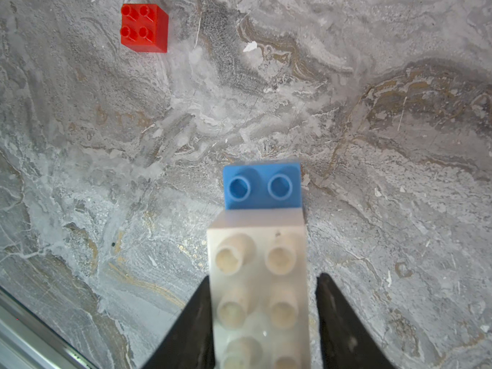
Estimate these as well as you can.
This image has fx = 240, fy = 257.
Turn the image upside down: which of the white brick at <261, 287> or the loose red lego brick at <143, 28> would now appear higher?
=> the white brick
Quick one: tapping the loose red lego brick at <143, 28> to move it farther from the white brick at <261, 287>. right or left side, as seen in the image?
=> right
If this photo is mirrored horizontally, which side of the loose red lego brick at <143, 28> will the white brick at <261, 287> be on, left or right?
=> left
Which of the white brick at <261, 287> or the loose red lego brick at <143, 28> has the larger y coordinate if y increases upward in the image?
=> the loose red lego brick
